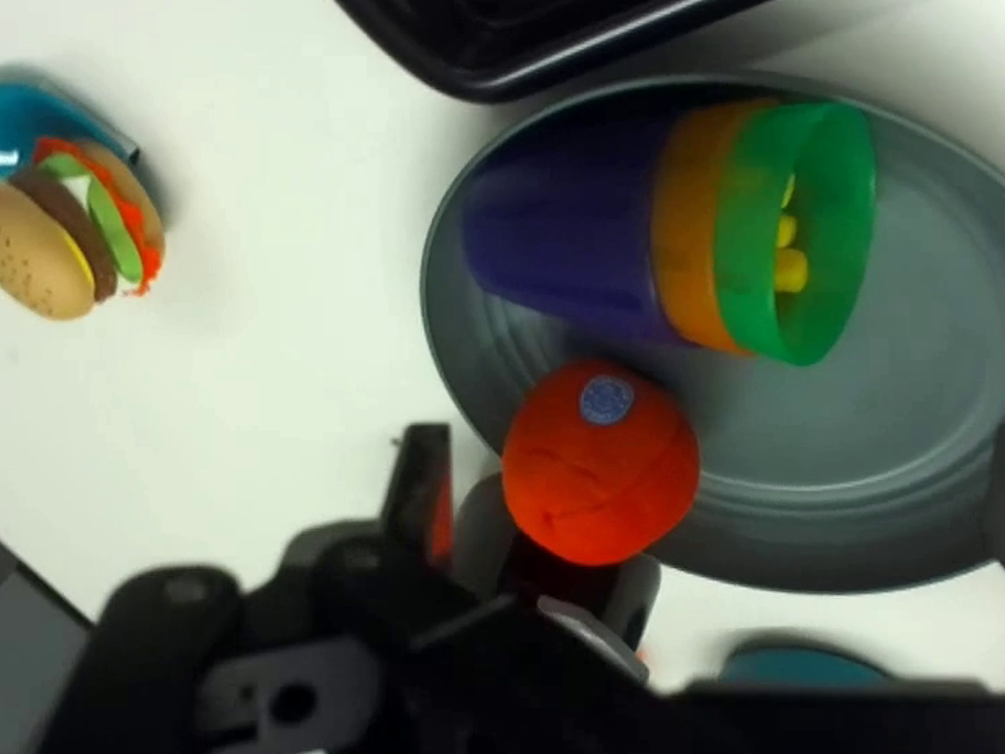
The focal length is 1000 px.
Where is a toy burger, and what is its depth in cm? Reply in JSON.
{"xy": [59, 234], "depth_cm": 42.8}
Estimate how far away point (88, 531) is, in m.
0.782
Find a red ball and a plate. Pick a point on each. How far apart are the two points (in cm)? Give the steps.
Red ball: at (600, 465), depth ≈ 38.5 cm
Plate: at (967, 315), depth ≈ 34.5 cm
Difference in the image plane ≈ 13.6 cm
Depth difference = 38.5 - 34.5 = 4.0 cm
Total distance = √(difference in the image plane² + depth difference²) = √(13.6² + 4.0²) = 14.2 cm
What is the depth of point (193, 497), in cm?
67.8
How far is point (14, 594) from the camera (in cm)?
308.9
